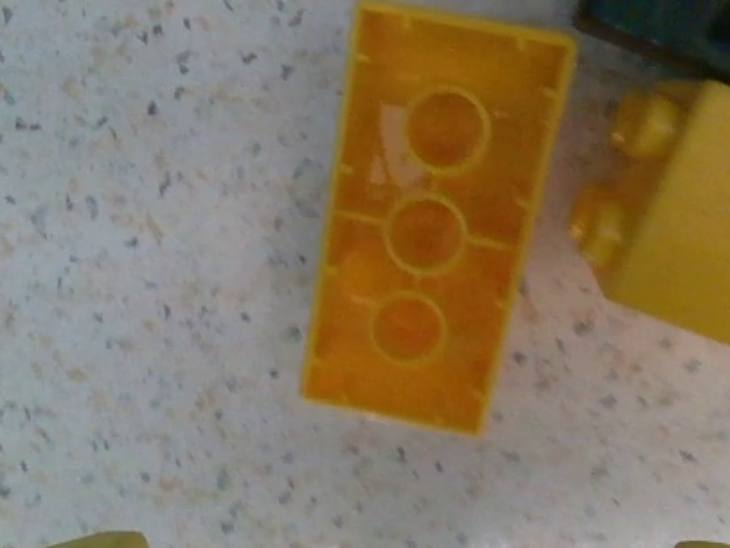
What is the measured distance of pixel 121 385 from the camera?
0.489ft

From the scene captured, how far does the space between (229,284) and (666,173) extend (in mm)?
83

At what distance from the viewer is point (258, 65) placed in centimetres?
12.8

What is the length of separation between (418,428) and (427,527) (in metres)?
0.023

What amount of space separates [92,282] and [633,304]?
0.104 m

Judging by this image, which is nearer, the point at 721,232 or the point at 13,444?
the point at 721,232

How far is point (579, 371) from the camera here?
0.132 metres

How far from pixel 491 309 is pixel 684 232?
1.26 inches

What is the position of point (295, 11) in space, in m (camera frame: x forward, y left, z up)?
(0.125, 0.012, 0.045)

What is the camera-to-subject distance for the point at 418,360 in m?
0.115

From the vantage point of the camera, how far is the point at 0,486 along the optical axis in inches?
6.33

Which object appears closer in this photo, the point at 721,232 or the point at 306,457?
the point at 721,232

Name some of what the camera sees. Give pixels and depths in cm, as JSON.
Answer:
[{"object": "orange-yellow lego", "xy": [436, 212], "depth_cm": 11.1}]

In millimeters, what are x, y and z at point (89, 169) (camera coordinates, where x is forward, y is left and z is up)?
(138, 53, 20)

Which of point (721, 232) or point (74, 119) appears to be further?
point (74, 119)

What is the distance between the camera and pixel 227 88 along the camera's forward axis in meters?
0.130

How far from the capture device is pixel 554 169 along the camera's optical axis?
12.4cm

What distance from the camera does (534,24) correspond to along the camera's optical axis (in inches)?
4.67
